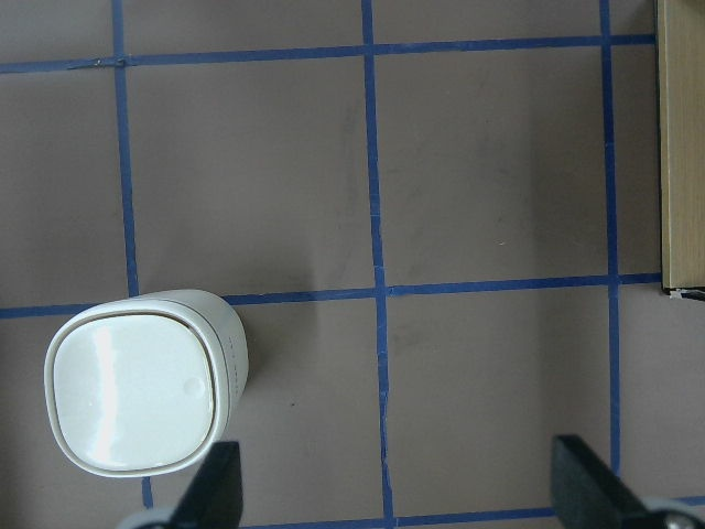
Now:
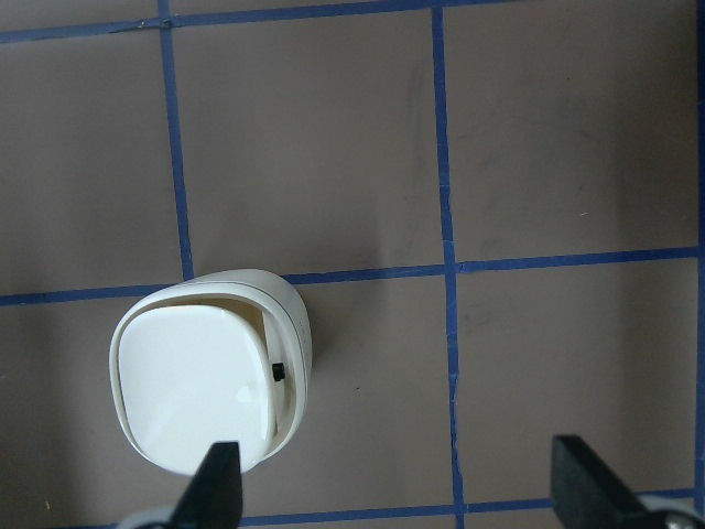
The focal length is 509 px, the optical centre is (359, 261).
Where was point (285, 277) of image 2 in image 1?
[225, 297]
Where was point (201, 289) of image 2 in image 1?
[132, 305]
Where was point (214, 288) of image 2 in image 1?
[144, 304]
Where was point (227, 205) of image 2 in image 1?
[172, 229]
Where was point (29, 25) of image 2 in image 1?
out of view
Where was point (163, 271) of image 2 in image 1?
[110, 290]
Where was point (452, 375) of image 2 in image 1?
[382, 392]
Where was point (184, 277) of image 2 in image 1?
[129, 294]
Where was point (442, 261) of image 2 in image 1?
[373, 285]
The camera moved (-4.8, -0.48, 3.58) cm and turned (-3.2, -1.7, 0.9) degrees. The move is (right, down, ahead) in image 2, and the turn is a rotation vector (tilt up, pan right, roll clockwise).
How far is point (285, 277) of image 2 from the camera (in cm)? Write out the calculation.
Same point in image 1: (225, 297)
Lens distortion: small
With the camera's turn undone = (225, 297) rotated by (3.2, 1.7, -0.9) degrees = (242, 270)
Parallax in x = 242 - 285 = -43 px
Pixels from centre = 242 - 359 = -117 px
Depth = (focal length * move right - pixels from centre * move ahead) / parallax = (509 * (-4.8) - (-117) * 3.58) / (-43) = (-2443.2 - (-418.86)) / (-43) = -2024.34 / (-43) = 47.1 cm
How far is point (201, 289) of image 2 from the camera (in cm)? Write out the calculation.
Same point in image 1: (132, 305)
Lens distortion: small
With the camera's turn undone = (132, 305) rotated by (3.2, 1.7, -0.9) degrees = (151, 279)
Parallax in x = 151 - 201 = -50 px
Pixels from centre = 151 - 359 = -208 px
Depth = (focal length * move right - pixels from centre * move ahead) / parallax = (509 * (-4.8) - (-208) * 3.58) / (-50) = (-2443.2 - (-744.64)) / (-50) = -1698.56 / (-50) = 34.0 cm
